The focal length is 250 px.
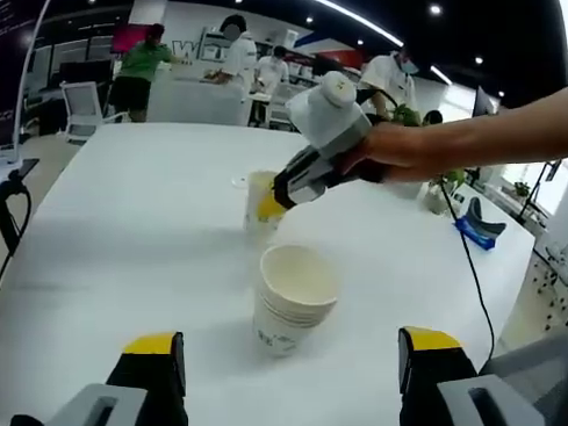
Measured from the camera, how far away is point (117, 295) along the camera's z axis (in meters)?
0.25

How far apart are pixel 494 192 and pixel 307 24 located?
5.09m

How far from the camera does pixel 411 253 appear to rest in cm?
49.8

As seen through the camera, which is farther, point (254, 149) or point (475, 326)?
point (254, 149)

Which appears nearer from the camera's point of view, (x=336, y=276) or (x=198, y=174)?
(x=336, y=276)

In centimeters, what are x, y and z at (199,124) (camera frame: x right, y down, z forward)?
(-38.9, -40.6, 102.9)

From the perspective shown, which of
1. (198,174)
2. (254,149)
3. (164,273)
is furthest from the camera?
(254,149)

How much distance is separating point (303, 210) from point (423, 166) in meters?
0.33

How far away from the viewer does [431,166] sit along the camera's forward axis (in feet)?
0.78

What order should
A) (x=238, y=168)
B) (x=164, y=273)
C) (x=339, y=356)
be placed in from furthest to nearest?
(x=238, y=168) > (x=164, y=273) > (x=339, y=356)

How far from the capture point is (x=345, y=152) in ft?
0.84

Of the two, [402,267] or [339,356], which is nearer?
[339,356]

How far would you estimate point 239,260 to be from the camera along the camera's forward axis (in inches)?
14.46

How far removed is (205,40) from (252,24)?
1128 mm

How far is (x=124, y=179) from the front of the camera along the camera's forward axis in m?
0.49

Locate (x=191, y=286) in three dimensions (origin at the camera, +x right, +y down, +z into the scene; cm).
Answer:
(-12.5, 9.7, 30.2)

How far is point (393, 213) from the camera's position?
665 mm

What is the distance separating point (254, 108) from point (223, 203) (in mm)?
2928

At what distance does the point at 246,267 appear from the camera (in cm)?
36.0

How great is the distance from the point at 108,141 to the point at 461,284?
1.13m

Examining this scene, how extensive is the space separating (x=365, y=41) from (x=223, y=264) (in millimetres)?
6312

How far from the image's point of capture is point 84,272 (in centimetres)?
25.8

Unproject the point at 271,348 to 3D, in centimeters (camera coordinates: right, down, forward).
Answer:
(-1.4, 14.5, 23.4)
